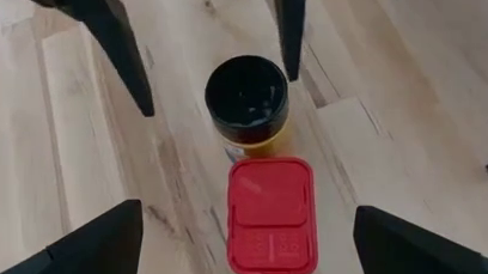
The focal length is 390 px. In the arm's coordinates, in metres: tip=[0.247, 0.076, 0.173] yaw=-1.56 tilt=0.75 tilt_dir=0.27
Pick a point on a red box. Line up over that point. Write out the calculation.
Red box: at (272, 219)
Going straight down, the gripper lands at: (280, 257)
Offset right in the picture ~ -0.004 m
Offset up in the picture ~ 0.020 m
Picture right, in the arm's axes = (cos(yaw), sin(yaw)) = (cos(-1.56), sin(-1.56)) = (0.011, -1.000)
Picture up, in the arm's axes = (-sin(yaw), cos(yaw)) = (1.000, 0.011)
Move = offset right * picture right + offset up * picture up = -0.004 * (0.011, -1.000) + 0.020 * (1.000, 0.011) = (0.020, 0.004) m
Goal = tip + move = (0.247, 0.076) + (0.020, 0.004) = (0.267, 0.080) m
Distance to move = sqrt(0.020**2 + 0.004**2) = 0.02040 m
Lined up before moving (within 0.02 m)? 0.02040 >= 0.02, so no
